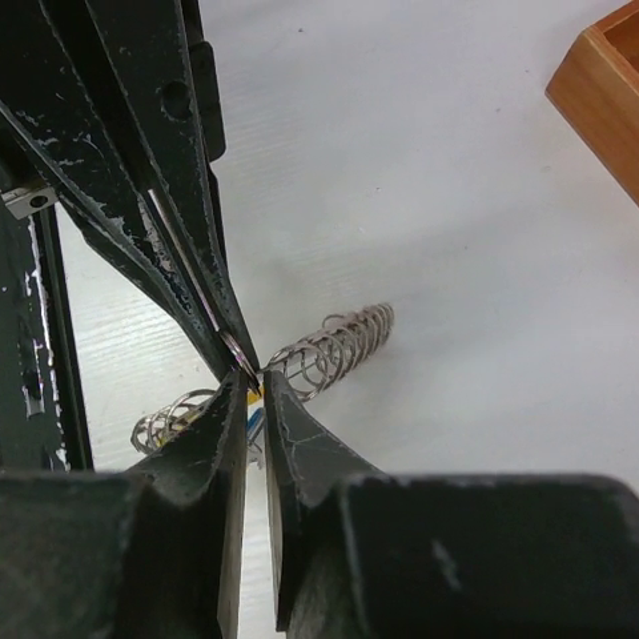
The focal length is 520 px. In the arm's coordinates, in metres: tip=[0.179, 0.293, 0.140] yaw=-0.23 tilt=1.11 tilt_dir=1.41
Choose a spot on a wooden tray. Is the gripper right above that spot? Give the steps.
Wooden tray: at (618, 87)
Where the gripper would land: (290, 404)
Error right in the picture ≈ 0.159 m
Error up in the picture ≈ 0.142 m
Picture right, in the arm's axes = (cos(yaw), sin(yaw)) = (cos(-0.23), sin(-0.23)) = (0.974, -0.228)
Picture up, in the arm's axes = (-sin(yaw), cos(yaw)) = (0.228, 0.974)
Move = error right × picture right + error up × picture up = 0.159 × (0.974, -0.228) + 0.142 × (0.228, 0.974) = (0.187, 0.102) m
New position = tip + move = (0.179, 0.293) + (0.187, 0.102) = (0.366, 0.395) m
Length of the move = √(0.187² + 0.102²) = 0.213 m
Lined up (within 0.02 m)? 0.213 ≥ 0.02, so no
